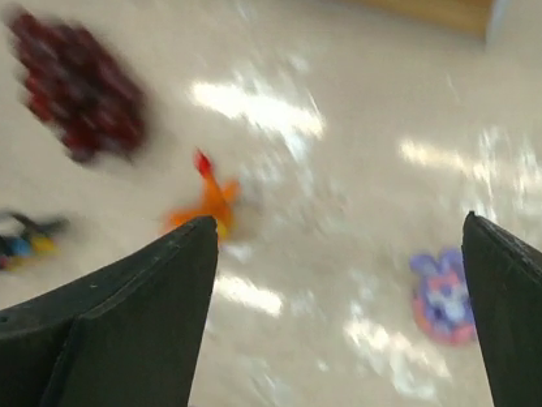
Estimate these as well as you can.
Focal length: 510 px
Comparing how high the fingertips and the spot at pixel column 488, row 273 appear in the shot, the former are higher.
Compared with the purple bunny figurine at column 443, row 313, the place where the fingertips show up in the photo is higher.
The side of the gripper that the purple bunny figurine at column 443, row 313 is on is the right.
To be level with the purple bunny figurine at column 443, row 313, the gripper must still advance 3.0 inches.
